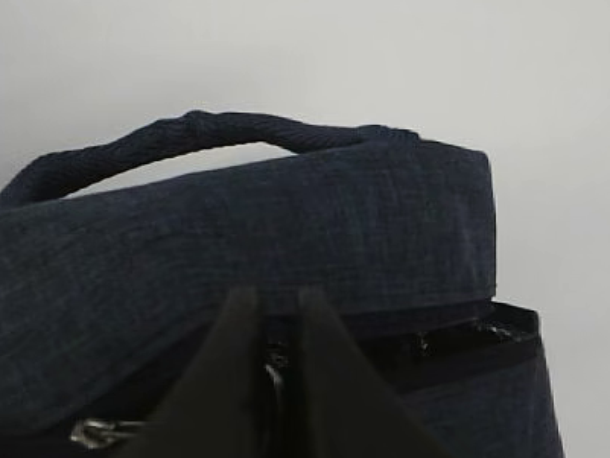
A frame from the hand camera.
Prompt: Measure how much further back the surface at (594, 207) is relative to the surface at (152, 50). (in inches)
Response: roughly 2.6 in

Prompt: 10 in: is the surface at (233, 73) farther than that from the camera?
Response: yes

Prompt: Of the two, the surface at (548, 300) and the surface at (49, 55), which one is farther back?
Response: the surface at (548, 300)

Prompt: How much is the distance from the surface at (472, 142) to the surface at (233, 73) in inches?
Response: roughly 5.7 in

